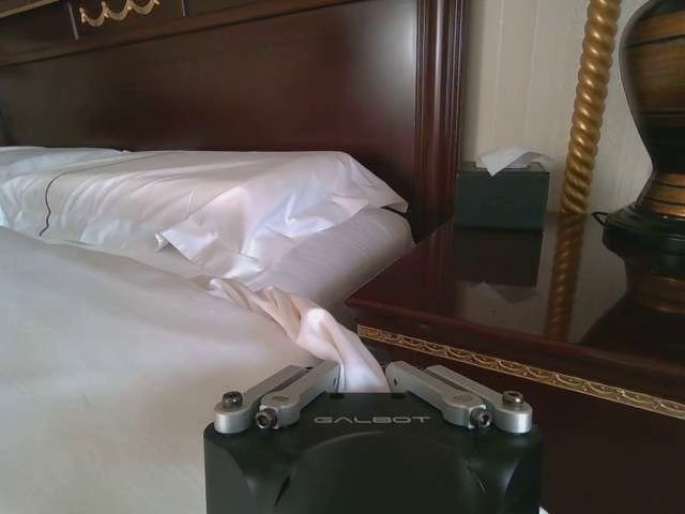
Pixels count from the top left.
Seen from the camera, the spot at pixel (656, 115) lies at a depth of 46.3 cm.
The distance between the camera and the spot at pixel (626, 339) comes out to 32.6 cm.
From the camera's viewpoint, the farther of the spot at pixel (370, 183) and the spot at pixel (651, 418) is the spot at pixel (370, 183).
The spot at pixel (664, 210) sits 49.0 cm from the camera.
